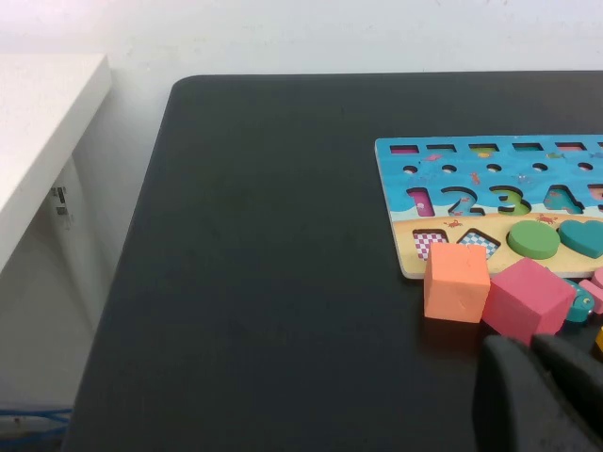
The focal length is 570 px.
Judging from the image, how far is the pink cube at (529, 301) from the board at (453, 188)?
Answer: The distance from the pink cube at (529, 301) to the board at (453, 188) is 0.129m.
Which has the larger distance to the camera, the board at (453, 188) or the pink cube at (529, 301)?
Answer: Between the pink cube at (529, 301) and the board at (453, 188), the one that lies farther from the camera is the board.
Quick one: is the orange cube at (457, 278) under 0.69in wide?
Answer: No
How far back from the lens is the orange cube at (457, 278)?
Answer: The orange cube at (457, 278) appears at a camera distance of 0.294m.
